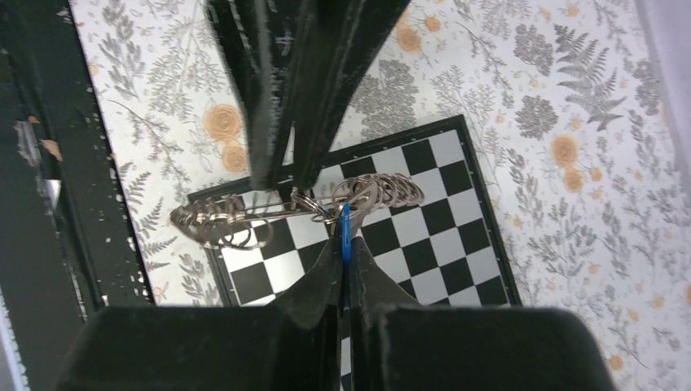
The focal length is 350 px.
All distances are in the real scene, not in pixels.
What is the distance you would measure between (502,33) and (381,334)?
51.2 cm

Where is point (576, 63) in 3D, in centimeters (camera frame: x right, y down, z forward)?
(30.8, -18.4, 47.1)

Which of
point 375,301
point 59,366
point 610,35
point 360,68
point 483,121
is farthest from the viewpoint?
point 610,35

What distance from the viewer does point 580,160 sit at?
0.47 metres

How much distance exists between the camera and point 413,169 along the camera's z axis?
1.299 ft

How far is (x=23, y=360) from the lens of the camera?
1.083 ft

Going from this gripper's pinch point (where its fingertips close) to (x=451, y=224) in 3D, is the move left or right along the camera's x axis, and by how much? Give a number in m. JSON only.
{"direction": "right", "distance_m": 0.117}

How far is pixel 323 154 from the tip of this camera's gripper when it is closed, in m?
0.04

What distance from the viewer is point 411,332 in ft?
0.11

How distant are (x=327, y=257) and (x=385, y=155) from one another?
289 millimetres

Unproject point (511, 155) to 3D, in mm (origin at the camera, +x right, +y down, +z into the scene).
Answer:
(206, -56, 445)

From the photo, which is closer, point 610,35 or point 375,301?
point 375,301

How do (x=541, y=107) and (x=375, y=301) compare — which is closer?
(x=375, y=301)

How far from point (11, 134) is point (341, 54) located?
1.295 feet

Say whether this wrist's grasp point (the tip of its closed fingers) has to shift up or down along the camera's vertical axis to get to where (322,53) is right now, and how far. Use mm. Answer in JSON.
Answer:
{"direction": "up", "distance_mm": 67}

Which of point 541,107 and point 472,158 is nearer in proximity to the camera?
point 472,158

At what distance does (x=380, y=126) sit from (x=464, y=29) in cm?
16.9

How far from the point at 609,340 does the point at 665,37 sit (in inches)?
17.18

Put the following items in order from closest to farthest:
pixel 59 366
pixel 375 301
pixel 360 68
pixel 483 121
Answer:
pixel 375 301 → pixel 360 68 → pixel 59 366 → pixel 483 121

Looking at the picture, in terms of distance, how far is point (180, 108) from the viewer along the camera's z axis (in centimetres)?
37.0

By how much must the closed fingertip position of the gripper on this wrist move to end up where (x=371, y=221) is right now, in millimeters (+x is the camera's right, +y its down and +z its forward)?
(25, 6, 234)

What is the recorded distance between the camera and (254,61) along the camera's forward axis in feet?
0.35

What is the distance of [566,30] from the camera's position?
47.1cm

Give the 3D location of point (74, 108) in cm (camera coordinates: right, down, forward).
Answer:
(-27.5, -9.1, 35.0)

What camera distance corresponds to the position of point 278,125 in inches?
4.50

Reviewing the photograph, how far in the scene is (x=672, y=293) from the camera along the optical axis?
1.597 feet

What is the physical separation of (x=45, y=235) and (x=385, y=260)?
0.34 m
